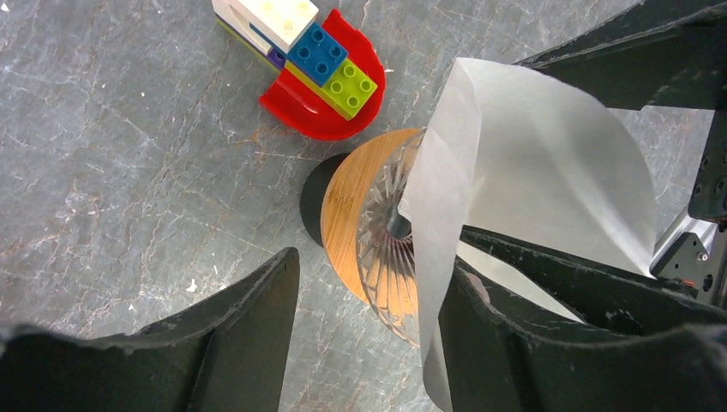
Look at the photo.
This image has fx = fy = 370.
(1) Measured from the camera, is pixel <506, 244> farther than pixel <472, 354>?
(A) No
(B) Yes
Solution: B
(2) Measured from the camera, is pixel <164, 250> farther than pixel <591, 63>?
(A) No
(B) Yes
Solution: B
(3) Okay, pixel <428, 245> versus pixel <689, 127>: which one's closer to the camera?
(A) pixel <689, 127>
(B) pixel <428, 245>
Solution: B
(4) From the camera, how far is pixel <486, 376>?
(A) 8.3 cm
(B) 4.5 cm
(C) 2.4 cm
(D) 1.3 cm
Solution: A
